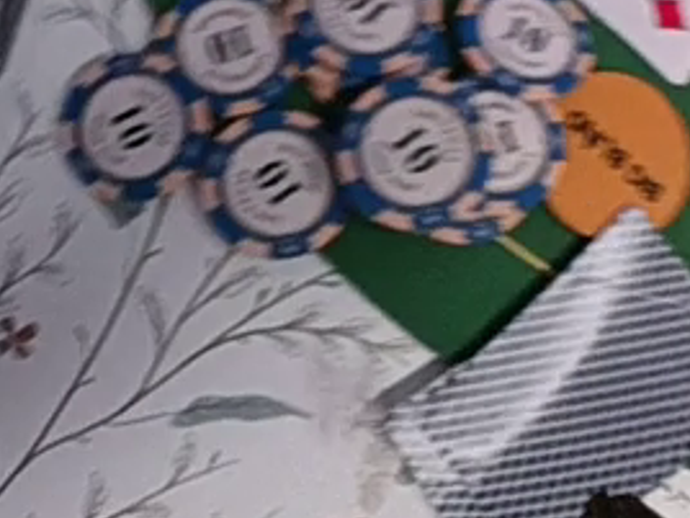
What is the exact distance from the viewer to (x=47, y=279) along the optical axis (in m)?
0.224

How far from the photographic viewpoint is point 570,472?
23.1 cm

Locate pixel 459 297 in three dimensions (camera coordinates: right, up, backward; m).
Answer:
(0.031, -0.011, -0.234)

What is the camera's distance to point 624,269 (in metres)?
0.237

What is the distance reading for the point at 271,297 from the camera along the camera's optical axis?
231mm

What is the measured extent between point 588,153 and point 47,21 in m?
0.156

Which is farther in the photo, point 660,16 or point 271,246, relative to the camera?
point 660,16

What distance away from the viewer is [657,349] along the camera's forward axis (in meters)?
0.236

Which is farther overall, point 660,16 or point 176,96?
point 660,16

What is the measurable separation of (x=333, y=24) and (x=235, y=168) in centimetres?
4.6

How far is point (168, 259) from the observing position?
228 mm

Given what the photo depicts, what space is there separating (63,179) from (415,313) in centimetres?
10.1

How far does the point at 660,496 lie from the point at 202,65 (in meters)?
0.177

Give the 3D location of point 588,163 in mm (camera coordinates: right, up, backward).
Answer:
(68, 25, -238)

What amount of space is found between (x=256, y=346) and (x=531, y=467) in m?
0.081

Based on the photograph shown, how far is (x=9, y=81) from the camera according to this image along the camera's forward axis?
0.745ft

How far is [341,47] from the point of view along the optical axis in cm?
22.7

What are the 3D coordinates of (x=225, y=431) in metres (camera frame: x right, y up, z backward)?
(-0.030, -0.045, -0.226)

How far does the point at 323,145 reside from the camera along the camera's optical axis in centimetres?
23.0

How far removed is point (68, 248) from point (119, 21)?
0.214ft
